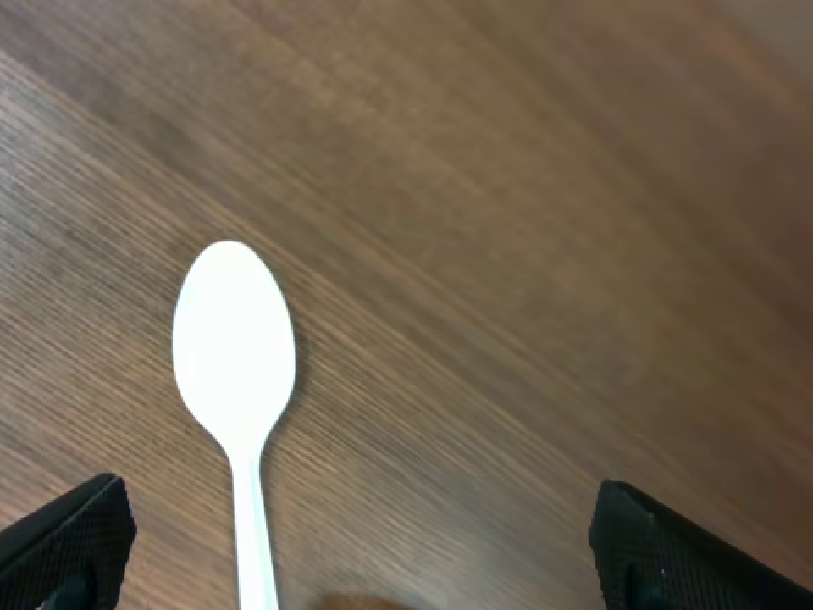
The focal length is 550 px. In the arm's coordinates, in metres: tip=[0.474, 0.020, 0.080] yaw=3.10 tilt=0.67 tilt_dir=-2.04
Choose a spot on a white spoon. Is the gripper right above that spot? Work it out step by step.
White spoon: at (232, 319)
Where the gripper would land: (274, 455)
Error right in the picture: about -0.015 m
Error up in the picture: about 0.043 m
Picture right, in the arm's axes = (cos(yaw), sin(yaw)) = (cos(3.10), sin(3.10)) = (-0.999, 0.042)
Picture up, in the arm's axes = (-sin(yaw), cos(yaw)) = (-0.042, -0.999)
Move = error right * picture right + error up * picture up = -0.015 * (-0.999, 0.042) + 0.043 * (-0.042, -0.999) = (0.013, -0.044) m
Target = tip + move = (0.474, 0.020) + (0.013, -0.044) = (0.487, -0.024) m
Distance to move = sqrt(0.013^2 + (-0.044)^2) = 0.046 m
Lined up (within 0.02 m)? 0.046 >= 0.02, so no
